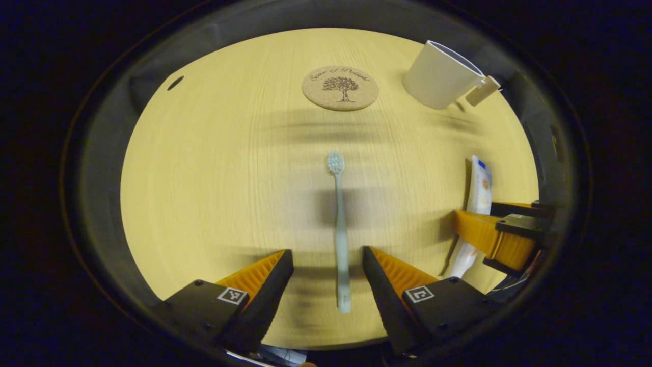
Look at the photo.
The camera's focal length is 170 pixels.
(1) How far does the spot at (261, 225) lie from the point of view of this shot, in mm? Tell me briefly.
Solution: 140 millimeters from the camera.
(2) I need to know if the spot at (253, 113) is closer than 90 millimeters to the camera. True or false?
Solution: False
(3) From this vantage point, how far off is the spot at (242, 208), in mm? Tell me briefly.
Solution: It's roughly 142 millimeters from the lens.
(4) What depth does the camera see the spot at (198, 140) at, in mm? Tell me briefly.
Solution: It's 152 millimeters away.
